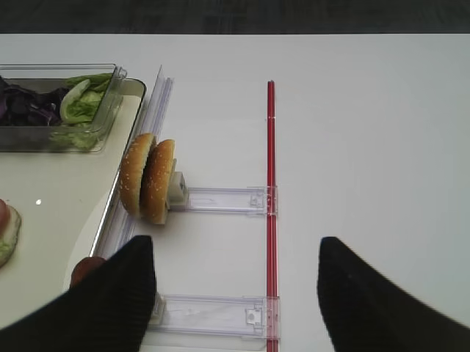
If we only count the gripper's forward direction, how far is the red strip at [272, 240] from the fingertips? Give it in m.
0.238 metres more.
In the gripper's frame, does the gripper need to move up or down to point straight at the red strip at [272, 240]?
Move down.
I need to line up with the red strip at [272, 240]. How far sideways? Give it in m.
From here, 0.040 metres to the right.
